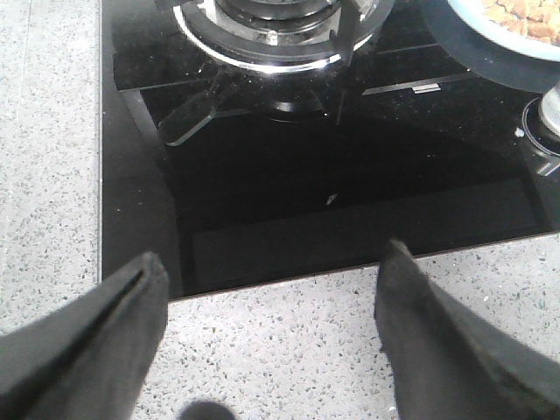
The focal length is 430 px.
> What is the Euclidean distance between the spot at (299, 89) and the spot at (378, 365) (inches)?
It's about 7.6 in.
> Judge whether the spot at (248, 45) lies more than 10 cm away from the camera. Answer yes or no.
yes
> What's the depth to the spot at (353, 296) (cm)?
I'd say 25.4 cm.
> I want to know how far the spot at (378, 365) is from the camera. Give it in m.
The spot at (378, 365) sits about 0.237 m away.
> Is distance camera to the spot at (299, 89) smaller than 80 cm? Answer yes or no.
yes
